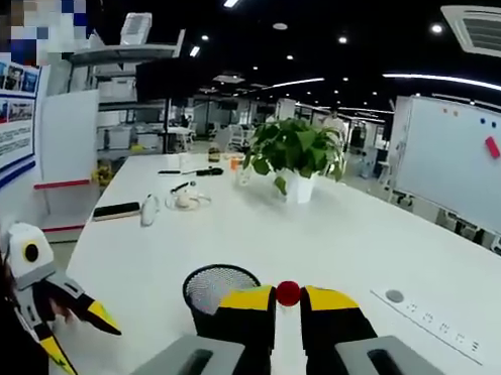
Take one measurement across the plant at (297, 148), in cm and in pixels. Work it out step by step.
True size ≈ 33.2 cm
Opposite edges: (251, 145), (342, 152)
Size in the image = √((342 - 251)² + (152 - 145)²) = 91 px
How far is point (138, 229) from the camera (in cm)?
45.6
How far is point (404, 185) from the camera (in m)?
1.14
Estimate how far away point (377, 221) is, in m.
0.73
